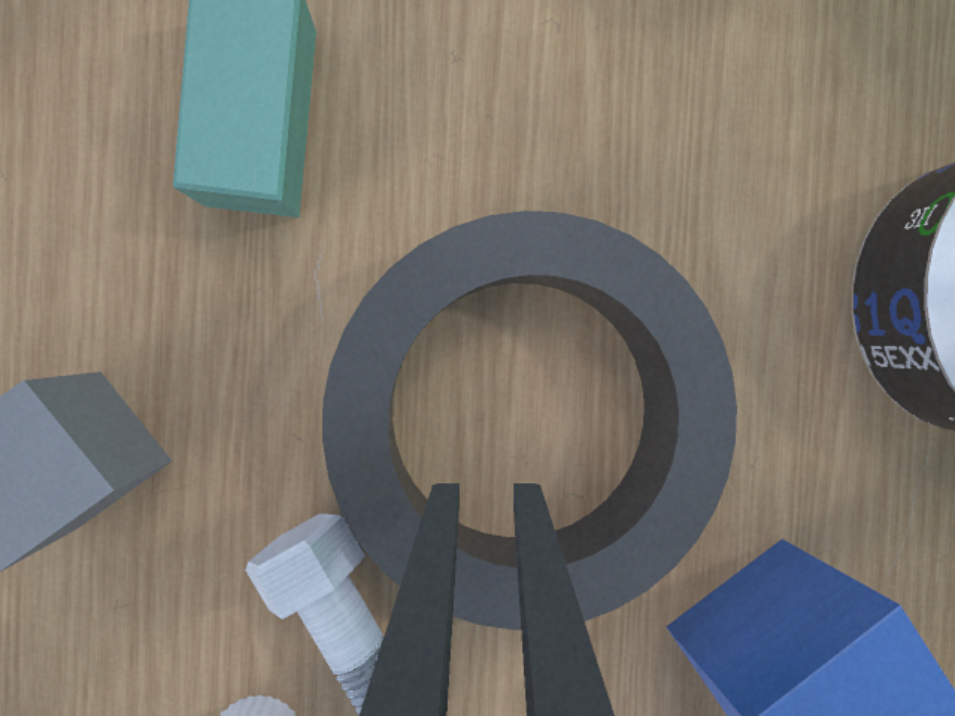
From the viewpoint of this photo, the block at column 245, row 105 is 5 in away.
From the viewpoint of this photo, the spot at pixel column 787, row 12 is 7 in away.
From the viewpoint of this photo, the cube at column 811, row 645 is 6 in away.
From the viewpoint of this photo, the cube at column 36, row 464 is 5 in away.
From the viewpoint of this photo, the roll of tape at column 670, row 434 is 6 in away.
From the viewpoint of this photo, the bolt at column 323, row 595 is 6 in away.
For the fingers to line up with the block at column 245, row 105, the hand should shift 2 in left.
